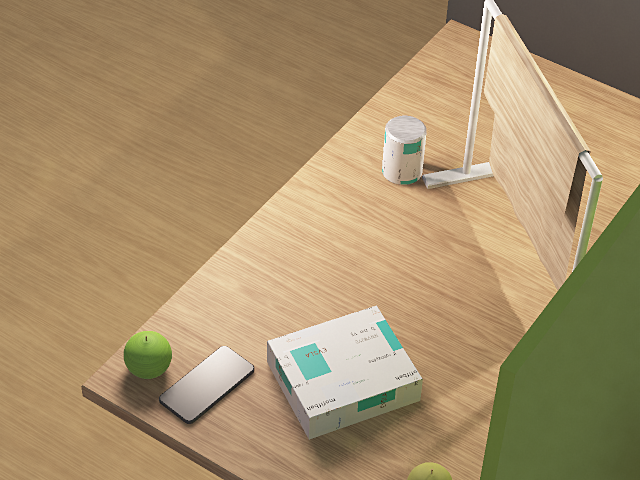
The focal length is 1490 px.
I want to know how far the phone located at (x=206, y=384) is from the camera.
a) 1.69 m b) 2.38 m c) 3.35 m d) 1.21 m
b
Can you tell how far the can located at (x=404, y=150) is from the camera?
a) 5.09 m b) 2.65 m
b
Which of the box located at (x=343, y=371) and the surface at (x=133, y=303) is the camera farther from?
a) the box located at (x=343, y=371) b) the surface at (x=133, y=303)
b
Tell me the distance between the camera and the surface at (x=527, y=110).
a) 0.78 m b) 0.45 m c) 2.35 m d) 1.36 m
c
